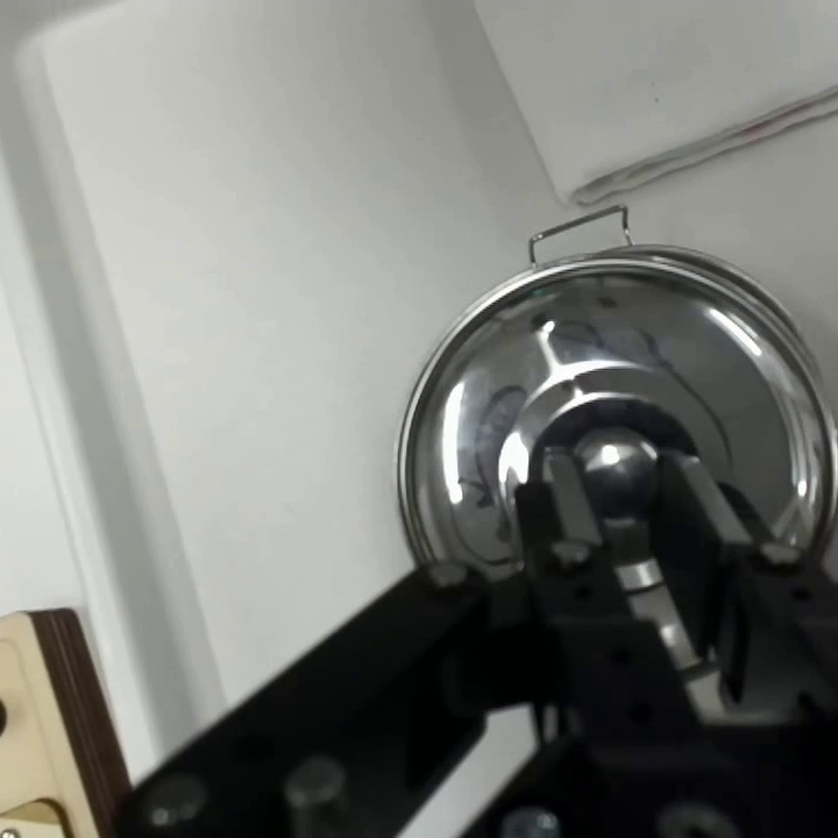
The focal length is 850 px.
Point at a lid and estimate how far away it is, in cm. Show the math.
Pixel: (630, 345)
Endpoints: (404, 421), (818, 390)
Apparent span = √((818 − 404)² + (421 − 390)²) = 415 px
Actual span ≈ 9.3 cm
Distance from the camera = focal length × actual span / apparent span = 850 × 9.3 / 415 = 19.0 cm
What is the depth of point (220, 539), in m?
0.298
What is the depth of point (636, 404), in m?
0.187
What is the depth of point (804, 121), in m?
0.300
